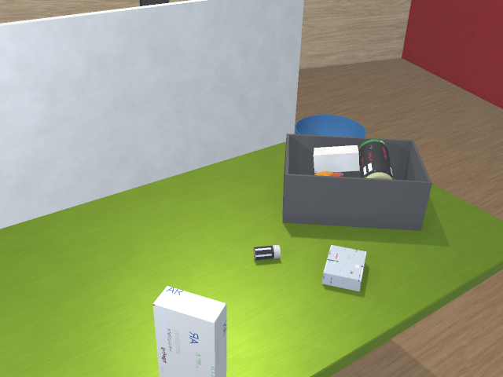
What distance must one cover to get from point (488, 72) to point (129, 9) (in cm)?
314.7

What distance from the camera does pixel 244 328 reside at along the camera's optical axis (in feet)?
2.980

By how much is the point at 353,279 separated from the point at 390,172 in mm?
286

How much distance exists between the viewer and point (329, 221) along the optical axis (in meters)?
1.168

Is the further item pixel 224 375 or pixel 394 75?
pixel 394 75

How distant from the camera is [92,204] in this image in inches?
48.05

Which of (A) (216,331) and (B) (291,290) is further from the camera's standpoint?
(B) (291,290)

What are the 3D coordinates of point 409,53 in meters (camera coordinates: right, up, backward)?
(1.311, 1.122, -4.463)

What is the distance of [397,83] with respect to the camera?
403.6 centimetres

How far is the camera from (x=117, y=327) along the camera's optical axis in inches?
35.53

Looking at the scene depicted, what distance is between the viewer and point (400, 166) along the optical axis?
1.306 meters

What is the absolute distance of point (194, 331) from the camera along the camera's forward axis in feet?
2.306

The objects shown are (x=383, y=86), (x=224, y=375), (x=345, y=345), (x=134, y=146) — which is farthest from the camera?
(x=383, y=86)

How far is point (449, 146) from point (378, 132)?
1.381 ft

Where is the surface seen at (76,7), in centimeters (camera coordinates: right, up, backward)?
(-111.0, 115.0, -342.3)

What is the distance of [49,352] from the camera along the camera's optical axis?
855 millimetres

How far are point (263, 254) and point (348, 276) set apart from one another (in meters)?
0.170

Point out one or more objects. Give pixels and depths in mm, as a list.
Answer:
- battery (266, 252): 1053 mm
